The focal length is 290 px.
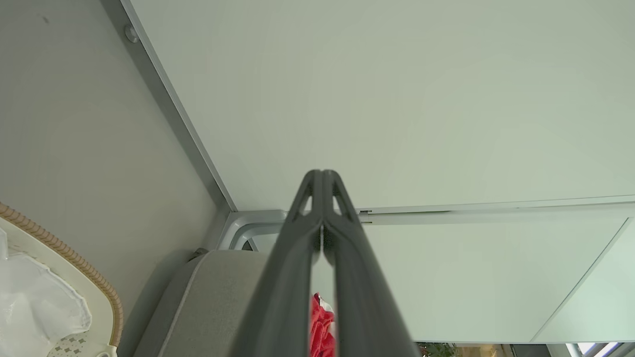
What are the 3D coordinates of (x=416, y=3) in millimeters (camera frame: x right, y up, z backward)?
(170, 302, -475)

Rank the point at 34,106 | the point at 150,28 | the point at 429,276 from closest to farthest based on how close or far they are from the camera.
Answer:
1. the point at 34,106
2. the point at 150,28
3. the point at 429,276

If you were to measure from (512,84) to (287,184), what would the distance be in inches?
22.83

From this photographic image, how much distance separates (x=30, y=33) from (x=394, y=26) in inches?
23.86

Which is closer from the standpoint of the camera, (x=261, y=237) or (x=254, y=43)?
(x=254, y=43)

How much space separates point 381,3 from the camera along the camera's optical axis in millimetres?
482

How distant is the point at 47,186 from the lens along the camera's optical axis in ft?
1.439

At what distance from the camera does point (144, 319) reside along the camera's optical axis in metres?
0.625

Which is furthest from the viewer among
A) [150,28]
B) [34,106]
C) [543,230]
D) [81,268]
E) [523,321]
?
[523,321]

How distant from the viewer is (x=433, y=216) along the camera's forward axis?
85.9 cm

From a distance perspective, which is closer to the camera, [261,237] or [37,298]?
[37,298]

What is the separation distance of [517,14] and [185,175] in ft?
2.708

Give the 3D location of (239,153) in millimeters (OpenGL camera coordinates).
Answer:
(-206, 66, -756)

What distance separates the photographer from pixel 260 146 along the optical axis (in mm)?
733

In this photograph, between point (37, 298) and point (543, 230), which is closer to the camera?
point (37, 298)

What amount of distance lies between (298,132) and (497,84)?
433 mm

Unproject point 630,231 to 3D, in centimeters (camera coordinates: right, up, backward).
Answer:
(90.7, -15.7, -80.1)

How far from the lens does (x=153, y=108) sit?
2.221 feet

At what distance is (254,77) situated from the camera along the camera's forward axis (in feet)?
1.966

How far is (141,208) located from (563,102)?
3.031 ft

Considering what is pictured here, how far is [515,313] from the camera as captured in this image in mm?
1216

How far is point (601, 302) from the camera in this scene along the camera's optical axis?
1081 millimetres

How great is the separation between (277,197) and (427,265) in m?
0.589
